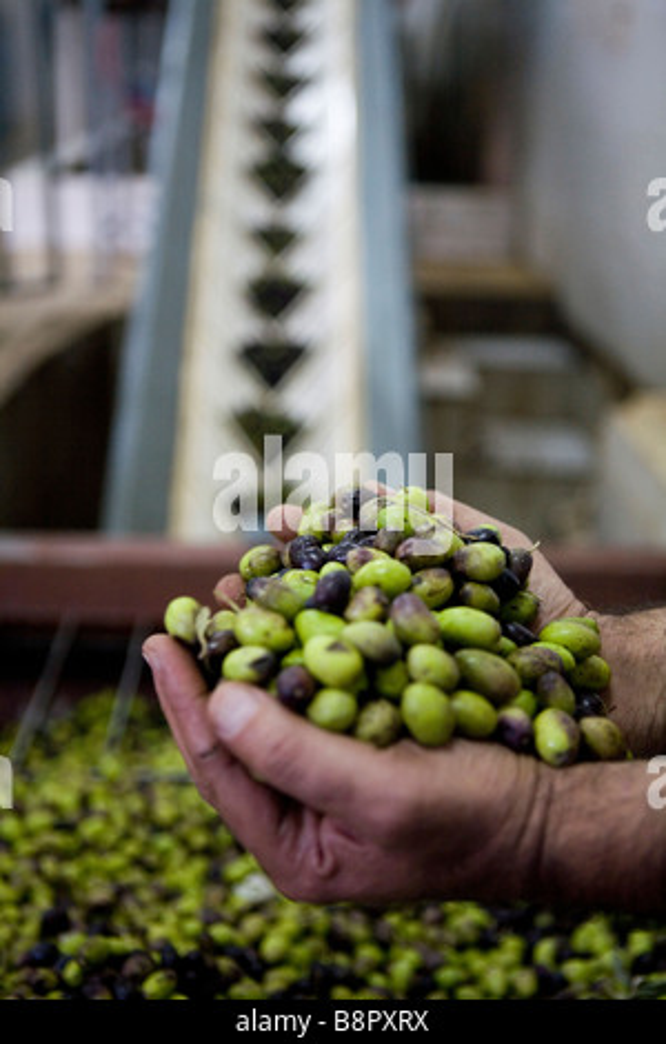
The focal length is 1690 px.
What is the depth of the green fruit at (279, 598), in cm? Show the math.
Edges: (254, 584), (302, 608)
Actual span ≈ 2.0 cm
Apparent span = √((302 - 254)² + (608 - 584)²) = 54 px
Depth = focal length × actual span / apparent span = 1690 × 2.0 / 54 = 62.6 cm
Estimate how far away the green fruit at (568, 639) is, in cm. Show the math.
Edges: (539, 639), (600, 639)
Actual span ≈ 2.4 cm
Apparent span = 600 - 539 = 61 px
Depth = focal length × actual span / apparent span = 1690 × 2.4 / 61 = 66.5 cm
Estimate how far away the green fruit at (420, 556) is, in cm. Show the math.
Edges: (396, 553), (449, 556)
Actual span ≈ 2.0 cm
Apparent span = √((449 - 396)² + (556 - 553)²) = 53 px
Depth = focal length × actual span / apparent span = 1690 × 2.0 / 53 = 63.8 cm
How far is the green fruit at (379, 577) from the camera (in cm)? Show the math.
Edges: (352, 577), (412, 577)
Actual span ≈ 2.2 cm
Apparent span = 412 - 352 = 60 px
Depth = focal length × actual span / apparent span = 1690 × 2.2 / 60 = 62.0 cm
